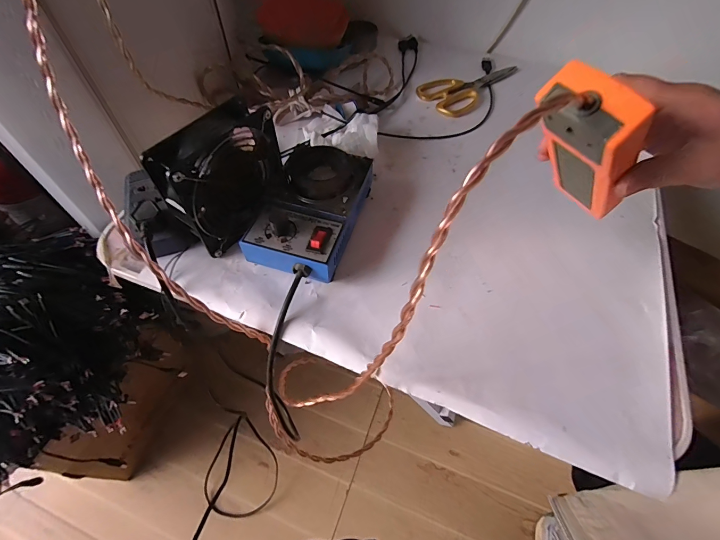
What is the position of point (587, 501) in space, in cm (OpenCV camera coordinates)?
(19.6, 20.0, 31.8)

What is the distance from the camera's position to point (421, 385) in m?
0.314

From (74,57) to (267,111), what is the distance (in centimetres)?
24.2

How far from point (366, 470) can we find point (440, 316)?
0.524 meters

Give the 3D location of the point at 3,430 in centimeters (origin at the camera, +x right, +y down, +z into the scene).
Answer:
(-44.7, 20.0, 45.0)

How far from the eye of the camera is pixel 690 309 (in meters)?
0.590

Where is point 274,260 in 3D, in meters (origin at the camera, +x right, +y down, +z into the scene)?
(-0.084, -0.009, 0.351)

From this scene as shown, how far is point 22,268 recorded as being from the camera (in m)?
0.487

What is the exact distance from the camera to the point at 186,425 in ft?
2.453

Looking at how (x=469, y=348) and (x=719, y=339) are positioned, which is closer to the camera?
(x=469, y=348)

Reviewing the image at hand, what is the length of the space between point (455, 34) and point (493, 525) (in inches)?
34.95

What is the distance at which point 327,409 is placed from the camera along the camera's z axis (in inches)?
31.19

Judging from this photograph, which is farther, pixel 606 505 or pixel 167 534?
pixel 167 534

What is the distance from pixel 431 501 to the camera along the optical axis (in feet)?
2.319

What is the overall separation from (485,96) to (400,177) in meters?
0.217

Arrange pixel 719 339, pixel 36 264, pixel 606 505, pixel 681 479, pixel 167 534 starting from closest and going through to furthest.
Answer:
pixel 681 479 < pixel 606 505 < pixel 36 264 < pixel 719 339 < pixel 167 534

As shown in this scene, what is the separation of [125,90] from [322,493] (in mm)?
735

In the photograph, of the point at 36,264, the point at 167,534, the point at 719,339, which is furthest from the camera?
the point at 167,534

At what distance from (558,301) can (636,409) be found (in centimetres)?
10.7

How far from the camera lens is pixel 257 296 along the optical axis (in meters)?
0.353

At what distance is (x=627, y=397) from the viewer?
0.311 metres

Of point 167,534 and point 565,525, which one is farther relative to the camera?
point 167,534

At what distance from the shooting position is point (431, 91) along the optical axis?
550 millimetres
